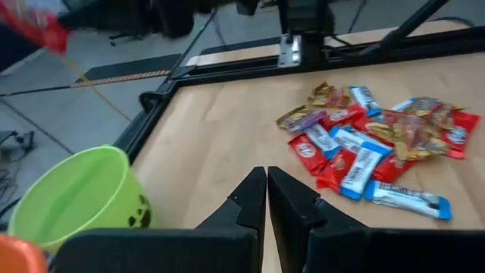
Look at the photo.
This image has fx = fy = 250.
For a straight-on approach to the candy at pixel column 428, row 204, shift the end effector 0.213 m right and 0.120 m down.
Looking down the gripper's axis, the fingertips are behind the candy at pixel column 428, row 204 by 0.154 m.
Seen from the wrist camera, the green bucket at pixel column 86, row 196 is offset from the fingertips by 0.253 m left.
In image space, the end effector points at the green bucket after moving down.
The remaining forward travel before the fingers are even with the green bucket is 0.224 m.
